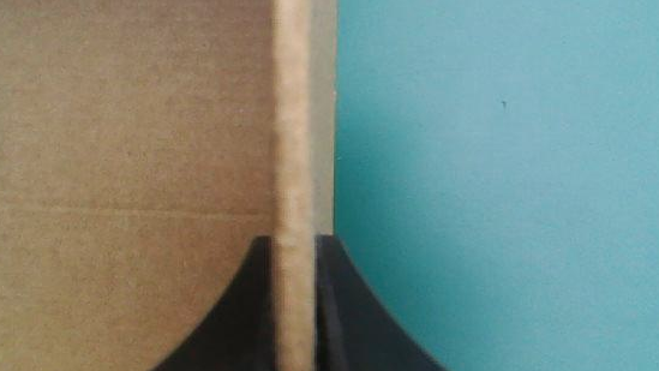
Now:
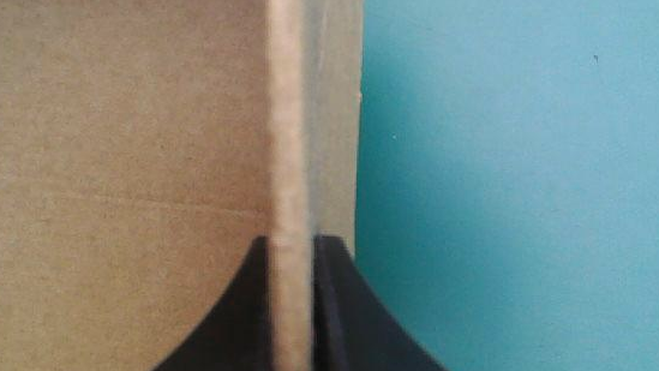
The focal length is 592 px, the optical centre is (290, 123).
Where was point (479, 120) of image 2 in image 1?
[405, 149]
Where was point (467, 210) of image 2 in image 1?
[391, 223]
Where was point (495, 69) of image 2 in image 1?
[420, 107]
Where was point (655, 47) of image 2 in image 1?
[547, 98]
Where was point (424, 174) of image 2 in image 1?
[358, 191]
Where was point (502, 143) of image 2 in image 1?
[422, 169]
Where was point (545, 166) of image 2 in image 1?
[455, 189]
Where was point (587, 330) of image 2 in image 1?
[481, 328]
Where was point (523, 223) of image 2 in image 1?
[435, 236]
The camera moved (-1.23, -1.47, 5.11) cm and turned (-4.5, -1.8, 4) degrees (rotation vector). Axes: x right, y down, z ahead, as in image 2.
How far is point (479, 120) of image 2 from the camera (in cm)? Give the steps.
In image 1: (405, 149)
Lens distortion: small
With the camera's turn undone = (405, 149) rotated by (4.5, 1.8, -4) degrees = (424, 94)
Disparity in x = 424 - 479 = -55 px
Pixels from centre = 424 - 290 = 134 px
Depth = (focal length * move right - pixels from centre * move ahead) / disparity = (592 * (-1.23) - 134 * 5.11) / (-55) = (-728.16 - 684.74) / (-55) = -1412.9 / (-55) = 25.7 cm
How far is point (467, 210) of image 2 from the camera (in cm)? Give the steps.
In image 1: (391, 223)
Lens distortion: small
With the camera's turn undone = (391, 223) rotated by (4.5, 1.8, -4) degrees = (414, 168)
Disparity in x = 414 - 467 = -53 px
Pixels from centre = 414 - 290 = 124 px
Depth = (focal length * move right - pixels from centre * move ahead) / disparity = (592 * (-1.23) - 124 * 5.11) / (-53) = (-728.16 - 633.64) / (-53) = -1361.8 / (-53) = 25.7 cm
